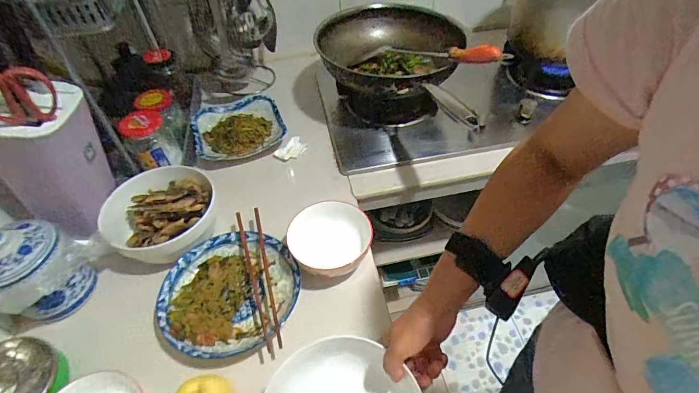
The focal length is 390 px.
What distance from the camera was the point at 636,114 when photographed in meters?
0.245

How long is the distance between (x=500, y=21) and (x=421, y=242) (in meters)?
0.603

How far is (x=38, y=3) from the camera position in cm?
48.6

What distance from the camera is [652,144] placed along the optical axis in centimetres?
23.2

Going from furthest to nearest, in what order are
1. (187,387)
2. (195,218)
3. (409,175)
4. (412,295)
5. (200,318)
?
(412,295) > (409,175) > (195,218) > (200,318) > (187,387)

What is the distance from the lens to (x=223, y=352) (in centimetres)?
51.2

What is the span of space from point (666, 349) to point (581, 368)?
0.152 meters

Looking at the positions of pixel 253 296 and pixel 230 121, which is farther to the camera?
pixel 230 121

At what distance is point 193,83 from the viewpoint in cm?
91.0

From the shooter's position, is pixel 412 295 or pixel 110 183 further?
pixel 412 295

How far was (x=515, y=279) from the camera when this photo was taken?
16.01 inches

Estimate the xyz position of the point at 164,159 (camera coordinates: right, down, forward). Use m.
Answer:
(-0.331, -0.065, 0.701)

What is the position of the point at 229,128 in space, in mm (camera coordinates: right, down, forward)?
(-241, -135, 785)

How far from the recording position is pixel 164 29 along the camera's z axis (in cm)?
94.7

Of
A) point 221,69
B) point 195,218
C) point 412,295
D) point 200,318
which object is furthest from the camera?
point 412,295

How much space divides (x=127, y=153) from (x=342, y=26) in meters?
0.489

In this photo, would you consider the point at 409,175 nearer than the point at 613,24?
No

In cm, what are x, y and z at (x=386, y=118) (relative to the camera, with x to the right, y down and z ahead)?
(7.8, -16.3, 82.1)

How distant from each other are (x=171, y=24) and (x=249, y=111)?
29.9cm

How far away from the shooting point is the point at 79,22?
20.66 inches

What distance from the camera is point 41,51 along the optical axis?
1.766ft

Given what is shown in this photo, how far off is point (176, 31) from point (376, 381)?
3.002 feet

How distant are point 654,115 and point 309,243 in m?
0.490
